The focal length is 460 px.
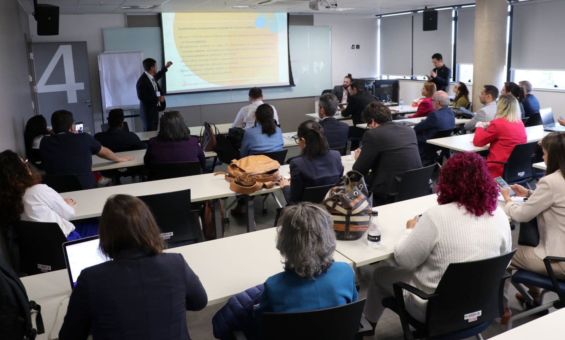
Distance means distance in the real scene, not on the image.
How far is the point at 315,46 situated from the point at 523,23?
4402mm

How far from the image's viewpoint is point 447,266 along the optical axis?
2158mm

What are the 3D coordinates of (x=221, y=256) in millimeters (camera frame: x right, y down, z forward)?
(-327, 462, 2455)

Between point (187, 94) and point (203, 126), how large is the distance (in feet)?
11.1

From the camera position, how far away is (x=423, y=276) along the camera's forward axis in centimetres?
229

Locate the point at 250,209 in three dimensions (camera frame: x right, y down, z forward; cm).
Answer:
(-28, 34, 393)

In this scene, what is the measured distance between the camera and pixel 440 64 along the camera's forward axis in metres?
9.35

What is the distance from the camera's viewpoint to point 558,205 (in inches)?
103

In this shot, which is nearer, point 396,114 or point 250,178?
point 250,178

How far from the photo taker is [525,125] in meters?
6.51

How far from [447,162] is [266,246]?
3.49 ft

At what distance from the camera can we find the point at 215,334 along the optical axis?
6.48 ft

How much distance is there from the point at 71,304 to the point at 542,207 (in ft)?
8.15

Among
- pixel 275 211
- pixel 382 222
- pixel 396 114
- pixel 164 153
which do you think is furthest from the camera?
pixel 396 114

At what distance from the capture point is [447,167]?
2.28 meters

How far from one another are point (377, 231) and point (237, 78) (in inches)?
322

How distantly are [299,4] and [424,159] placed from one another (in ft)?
13.1

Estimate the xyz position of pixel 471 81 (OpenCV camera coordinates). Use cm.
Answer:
(425, -198, 1028)

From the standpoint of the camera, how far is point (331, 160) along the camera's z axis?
141 inches

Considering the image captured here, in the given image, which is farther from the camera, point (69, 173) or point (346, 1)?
point (346, 1)

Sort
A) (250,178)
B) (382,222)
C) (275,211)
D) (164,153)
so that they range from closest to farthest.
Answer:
(382,222) → (250,178) → (164,153) → (275,211)

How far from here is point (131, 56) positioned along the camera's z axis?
8945 mm

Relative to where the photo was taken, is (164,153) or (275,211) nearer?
(164,153)
